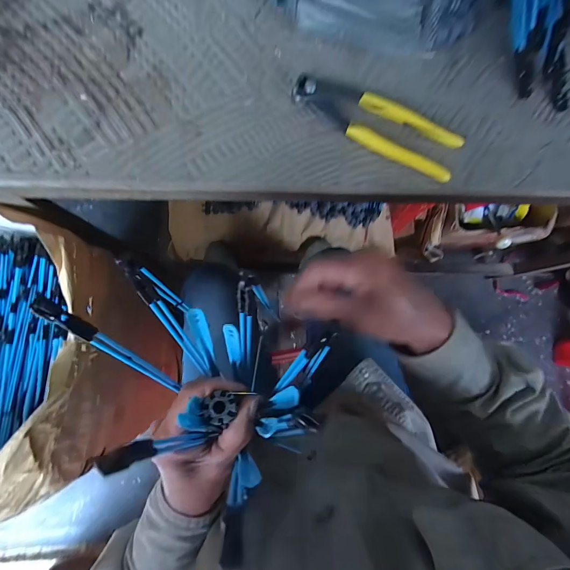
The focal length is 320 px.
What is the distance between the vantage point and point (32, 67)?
0.284 m

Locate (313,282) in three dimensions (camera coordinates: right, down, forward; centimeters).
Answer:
(2.2, -0.2, 24.4)

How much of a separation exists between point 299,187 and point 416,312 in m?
0.151

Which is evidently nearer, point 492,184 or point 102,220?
point 492,184

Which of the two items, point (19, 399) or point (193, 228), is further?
point (193, 228)

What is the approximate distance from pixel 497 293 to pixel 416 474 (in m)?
0.953

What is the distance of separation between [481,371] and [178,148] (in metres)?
0.321

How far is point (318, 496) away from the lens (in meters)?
0.228

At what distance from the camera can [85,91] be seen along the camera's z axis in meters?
0.286

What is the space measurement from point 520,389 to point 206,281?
1.344ft

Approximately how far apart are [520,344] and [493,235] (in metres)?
0.429

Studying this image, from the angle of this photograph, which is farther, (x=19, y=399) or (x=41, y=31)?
(x=19, y=399)

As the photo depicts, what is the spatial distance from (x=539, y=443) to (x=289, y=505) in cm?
20.6

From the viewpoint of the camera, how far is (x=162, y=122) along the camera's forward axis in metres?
0.291

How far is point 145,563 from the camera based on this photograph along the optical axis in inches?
9.50

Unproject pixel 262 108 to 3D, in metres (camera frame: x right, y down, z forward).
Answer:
(-0.021, -0.168, 0.302)

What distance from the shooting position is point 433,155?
30.9 cm

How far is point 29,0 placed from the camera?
0.961 feet

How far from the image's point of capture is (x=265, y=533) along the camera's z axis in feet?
0.686

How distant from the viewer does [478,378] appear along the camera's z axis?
0.832 feet

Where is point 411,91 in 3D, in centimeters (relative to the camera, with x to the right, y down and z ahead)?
(12.8, -19.6, 32.1)

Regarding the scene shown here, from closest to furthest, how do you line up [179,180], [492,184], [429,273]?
[179,180], [492,184], [429,273]

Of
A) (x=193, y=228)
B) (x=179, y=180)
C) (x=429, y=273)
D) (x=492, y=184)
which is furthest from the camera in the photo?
(x=429, y=273)
